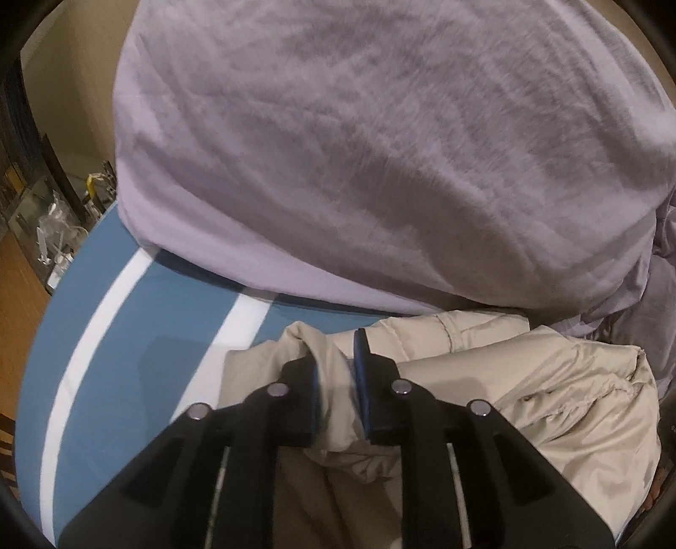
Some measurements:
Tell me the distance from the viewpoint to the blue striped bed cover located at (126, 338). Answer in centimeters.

~16.8 cm

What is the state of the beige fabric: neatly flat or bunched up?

The beige fabric is bunched up and wrinkled.

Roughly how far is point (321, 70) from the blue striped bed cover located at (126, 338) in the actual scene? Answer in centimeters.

~24.4 cm

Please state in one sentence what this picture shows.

The picture shows a dark two-jawed gripper holding beige fabric above a blue surface with white stripes, with a large lavender-grey cloth item behind it.

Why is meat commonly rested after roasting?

Resting helps the meat retain its juices when it is carved.

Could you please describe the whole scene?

A dark gripper reaches in from the bottom of the view and pinches a piece of beige fabric. The fabric rests on a blue covering with white stripes, and a large lavender-grey cloth item fills much of the upper part of the view. Some small items, including what looks like clear plastic, are visible at the left.

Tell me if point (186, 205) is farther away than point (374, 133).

yes

